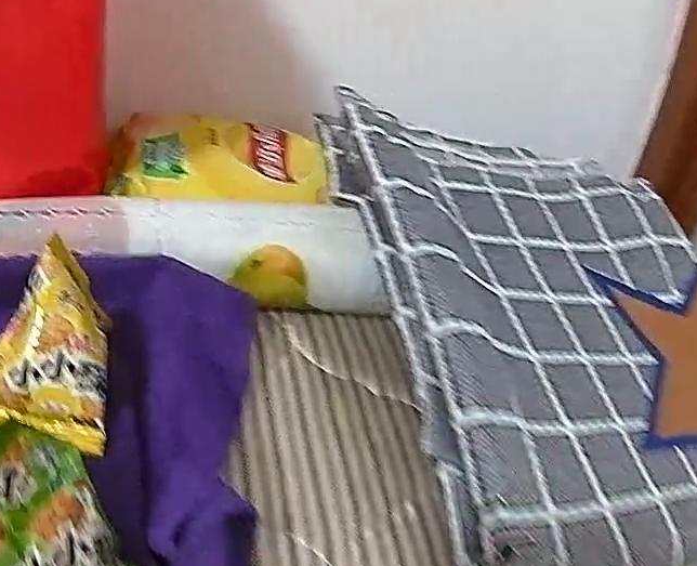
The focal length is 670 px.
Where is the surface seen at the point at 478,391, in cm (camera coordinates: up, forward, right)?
(-4.4, 28.3, 5.7)

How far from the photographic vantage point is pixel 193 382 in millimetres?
270

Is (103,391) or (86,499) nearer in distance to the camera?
(86,499)

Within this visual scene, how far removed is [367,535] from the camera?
27.0 centimetres

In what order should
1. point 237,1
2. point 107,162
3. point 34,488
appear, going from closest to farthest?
point 34,488
point 107,162
point 237,1

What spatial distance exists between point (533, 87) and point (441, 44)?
0.089 meters

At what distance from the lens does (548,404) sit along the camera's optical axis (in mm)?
317

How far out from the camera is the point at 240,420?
0.304 metres

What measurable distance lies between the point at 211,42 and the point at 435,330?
0.273 metres

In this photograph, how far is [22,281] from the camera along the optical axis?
0.303 m

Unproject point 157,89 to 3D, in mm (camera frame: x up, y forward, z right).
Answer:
(144, 453, -126)

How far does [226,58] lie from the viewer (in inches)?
17.95

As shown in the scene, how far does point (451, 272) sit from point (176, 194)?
16.7cm

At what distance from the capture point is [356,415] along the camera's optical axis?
0.329 meters

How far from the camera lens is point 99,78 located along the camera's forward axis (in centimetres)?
32.3

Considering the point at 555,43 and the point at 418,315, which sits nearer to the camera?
the point at 418,315

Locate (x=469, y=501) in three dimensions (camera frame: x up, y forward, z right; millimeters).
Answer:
(-91, 279, 56)

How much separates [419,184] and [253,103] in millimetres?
176

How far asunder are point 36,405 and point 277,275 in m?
0.150

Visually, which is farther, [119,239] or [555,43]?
[555,43]

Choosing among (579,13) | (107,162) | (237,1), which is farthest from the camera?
(579,13)

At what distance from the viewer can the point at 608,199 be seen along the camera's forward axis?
45.7cm

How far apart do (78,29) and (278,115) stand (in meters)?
0.203
